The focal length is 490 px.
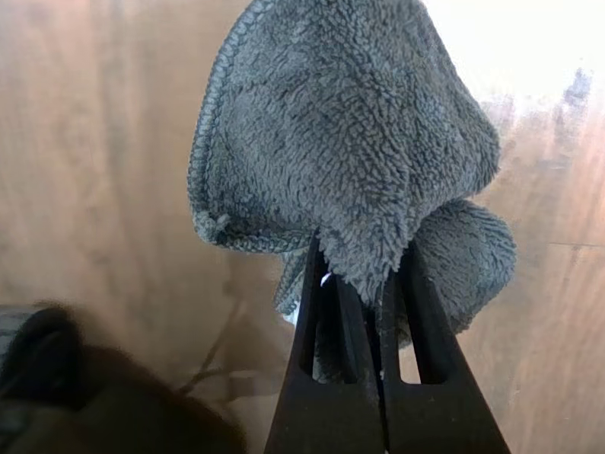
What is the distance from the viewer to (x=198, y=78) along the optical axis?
0.438 m

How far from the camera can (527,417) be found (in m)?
0.554

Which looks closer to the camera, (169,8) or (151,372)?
(169,8)

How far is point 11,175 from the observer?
1.622ft

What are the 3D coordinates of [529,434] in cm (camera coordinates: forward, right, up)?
(56.4, 26.8, -24.6)

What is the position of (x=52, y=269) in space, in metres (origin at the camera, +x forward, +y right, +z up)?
(0.531, -0.267, -0.045)

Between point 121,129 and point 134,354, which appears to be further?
point 134,354

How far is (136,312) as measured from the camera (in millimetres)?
542

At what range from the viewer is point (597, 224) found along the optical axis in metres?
0.456

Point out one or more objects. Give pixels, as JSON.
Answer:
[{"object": "dark grey cloth", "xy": [342, 125]}]

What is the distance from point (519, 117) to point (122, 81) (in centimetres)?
35.0

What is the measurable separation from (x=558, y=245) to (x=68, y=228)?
488 millimetres

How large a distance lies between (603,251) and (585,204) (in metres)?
0.056

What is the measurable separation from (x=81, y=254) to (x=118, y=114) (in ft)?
0.521

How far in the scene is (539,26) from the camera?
397 millimetres

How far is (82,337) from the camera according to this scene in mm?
561

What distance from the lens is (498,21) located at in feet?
1.307

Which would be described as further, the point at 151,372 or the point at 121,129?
the point at 151,372
